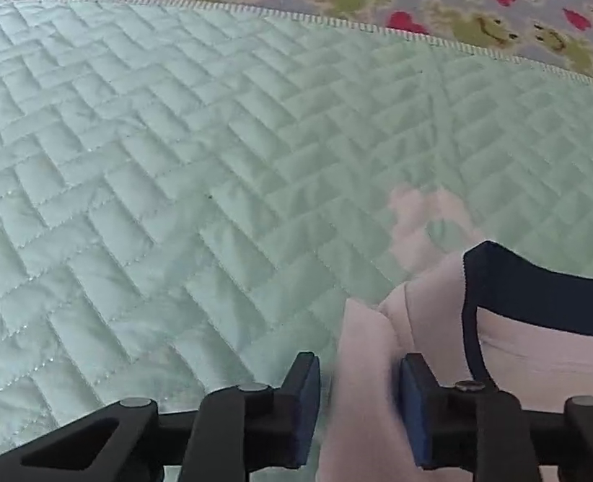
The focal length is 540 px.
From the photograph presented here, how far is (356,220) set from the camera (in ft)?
0.648

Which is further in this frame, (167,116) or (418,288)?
(167,116)

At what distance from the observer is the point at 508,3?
0.372 m

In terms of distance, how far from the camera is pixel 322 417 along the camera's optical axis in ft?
0.447

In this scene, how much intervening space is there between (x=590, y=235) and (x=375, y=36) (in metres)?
0.163

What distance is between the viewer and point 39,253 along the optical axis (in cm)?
17.2

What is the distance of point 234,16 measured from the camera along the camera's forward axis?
0.946ft

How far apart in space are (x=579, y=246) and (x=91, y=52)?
250 mm

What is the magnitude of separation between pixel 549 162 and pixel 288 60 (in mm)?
138

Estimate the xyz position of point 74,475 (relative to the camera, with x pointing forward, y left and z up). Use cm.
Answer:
(7.1, 3.4, -3.5)

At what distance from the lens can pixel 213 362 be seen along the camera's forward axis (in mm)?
156

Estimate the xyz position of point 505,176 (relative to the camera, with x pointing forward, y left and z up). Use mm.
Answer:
(225, -92, 29)

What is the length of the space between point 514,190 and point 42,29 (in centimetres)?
26.3

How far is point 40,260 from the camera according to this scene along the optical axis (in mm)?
170

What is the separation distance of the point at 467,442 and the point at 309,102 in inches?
7.19

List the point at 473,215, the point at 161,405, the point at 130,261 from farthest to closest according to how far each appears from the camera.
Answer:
1. the point at 473,215
2. the point at 130,261
3. the point at 161,405

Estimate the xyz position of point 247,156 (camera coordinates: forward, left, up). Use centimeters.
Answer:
(21.2, 2.0, 3.3)

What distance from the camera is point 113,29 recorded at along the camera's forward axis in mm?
269

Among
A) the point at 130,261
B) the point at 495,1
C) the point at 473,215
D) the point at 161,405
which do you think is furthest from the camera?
the point at 495,1

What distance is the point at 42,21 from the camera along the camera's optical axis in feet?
0.888

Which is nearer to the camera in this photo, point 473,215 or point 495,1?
point 473,215

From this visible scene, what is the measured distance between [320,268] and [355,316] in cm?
2.5
